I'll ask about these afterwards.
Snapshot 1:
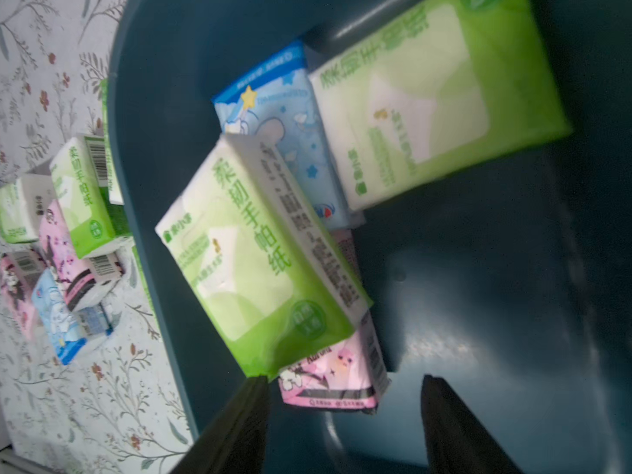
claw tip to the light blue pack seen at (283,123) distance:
9.7 cm
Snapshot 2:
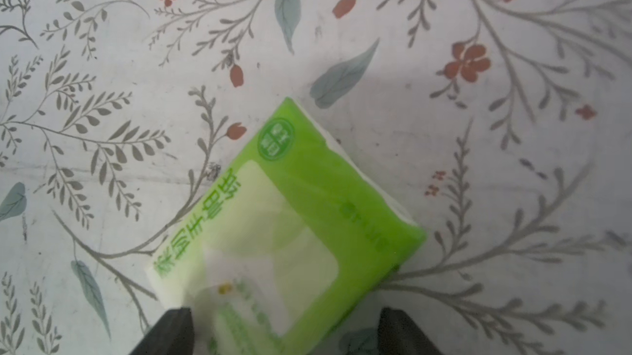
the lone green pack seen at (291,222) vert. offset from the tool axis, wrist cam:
Up: 3.2 cm
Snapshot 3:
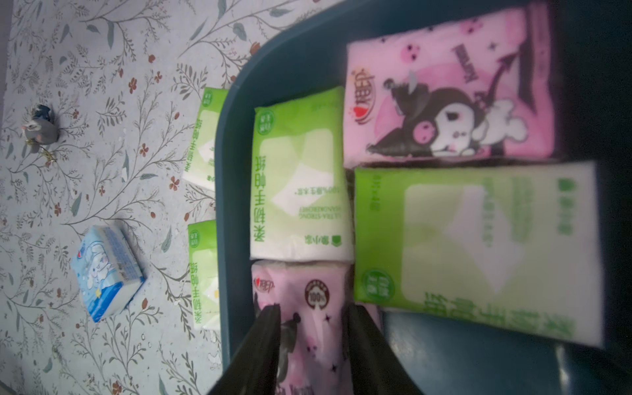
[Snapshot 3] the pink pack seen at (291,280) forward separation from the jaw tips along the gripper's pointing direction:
0.6 cm
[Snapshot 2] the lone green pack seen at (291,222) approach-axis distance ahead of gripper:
0.7 cm
